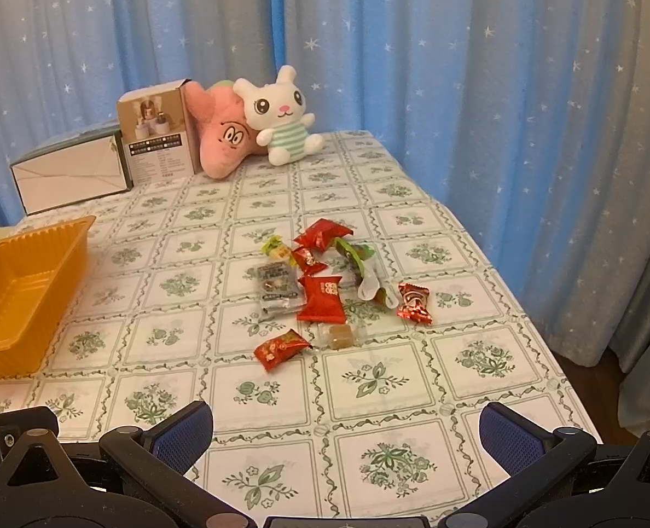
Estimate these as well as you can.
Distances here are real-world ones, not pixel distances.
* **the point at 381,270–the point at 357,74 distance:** 60 centimetres
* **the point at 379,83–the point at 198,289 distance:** 70 centimetres
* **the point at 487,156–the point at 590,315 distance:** 64 centimetres
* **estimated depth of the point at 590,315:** 111 centimetres
